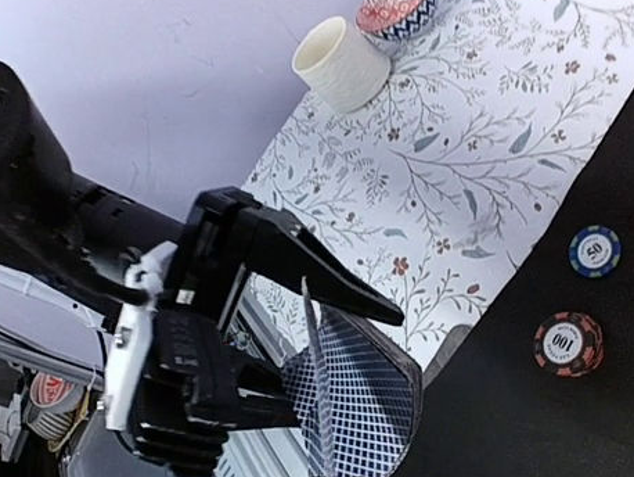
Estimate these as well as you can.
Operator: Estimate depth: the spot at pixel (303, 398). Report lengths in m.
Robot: I'd estimate 0.203 m.
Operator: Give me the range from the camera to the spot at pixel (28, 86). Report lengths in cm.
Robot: Close to 55.8 cm.
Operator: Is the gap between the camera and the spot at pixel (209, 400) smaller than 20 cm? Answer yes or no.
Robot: yes
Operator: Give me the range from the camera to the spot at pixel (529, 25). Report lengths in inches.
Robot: 16.9 in, roughly.
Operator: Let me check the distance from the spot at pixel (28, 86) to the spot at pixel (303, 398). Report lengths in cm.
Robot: About 60.7 cm apart.
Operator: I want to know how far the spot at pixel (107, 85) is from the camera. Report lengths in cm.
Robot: The spot at pixel (107, 85) sits about 61.2 cm away.
